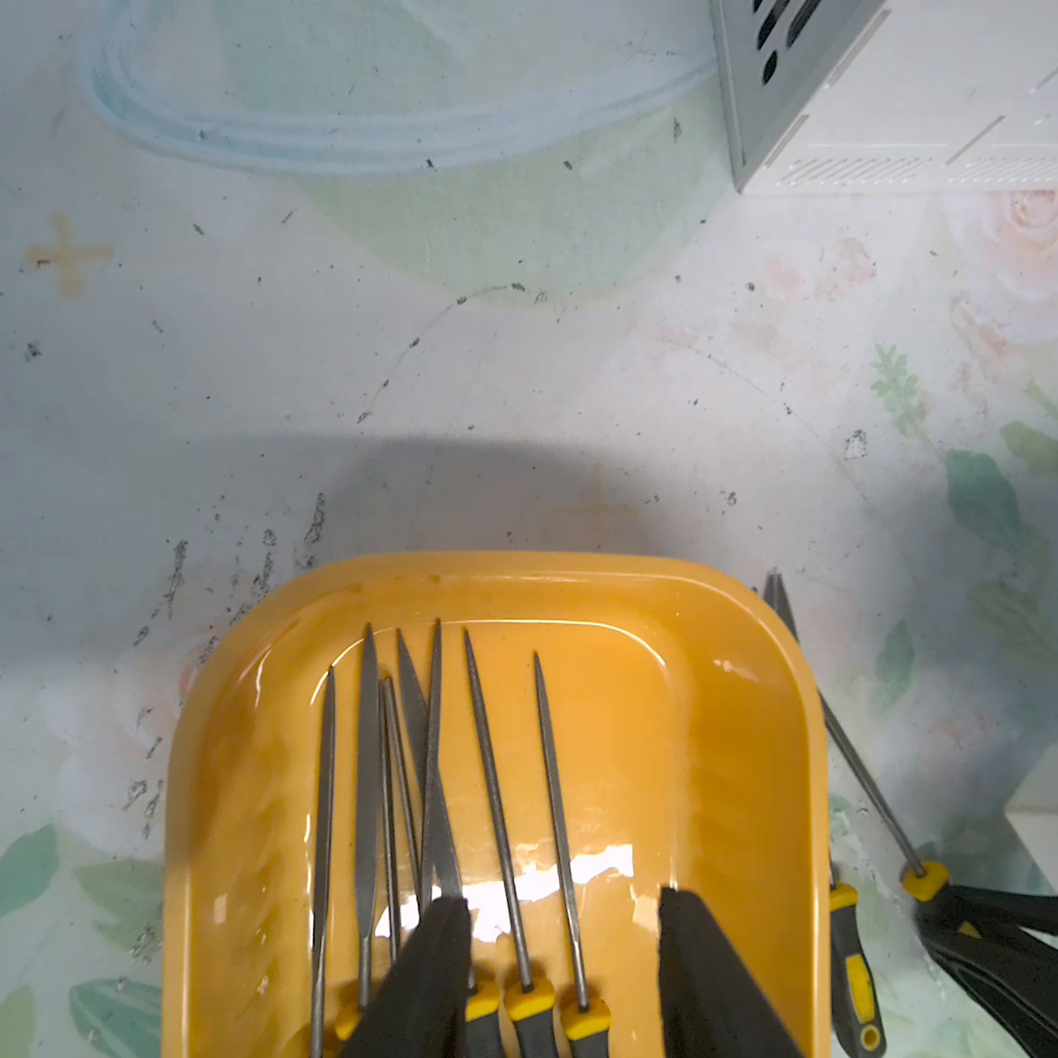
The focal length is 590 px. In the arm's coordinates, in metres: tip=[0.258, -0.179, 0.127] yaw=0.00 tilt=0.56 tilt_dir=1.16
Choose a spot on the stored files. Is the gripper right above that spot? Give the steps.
Stored files: pixel (495, 778)
Spot straight below the gripper: (485, 735)
Gap right in the picture ≈ 0.003 m
Gap up in the picture ≈ -0.014 m
Picture right, in the arm's axes = (cos(yaw), sin(yaw)) = (cos(0.00), sin(0.00)) = (1.000, 0.000)
Picture up, in the arm's axes = (-sin(yaw), cos(yaw)) = (0.000, 1.000)
Move = gap right * picture right + gap up * picture up = 0.003 * (1.000, 0.000) + (-0.014) * (0.000, 1.000) = (0.003, -0.014) m
Goal = tip + move = (0.258, -0.179) + (0.003, -0.014) = (0.261, -0.193) m
Distance to move = sqrt(0.003^2 + (-0.014)^2) = 0.014 m
Lined up (within 0.02 m)? 0.014 < 0.02, so yes
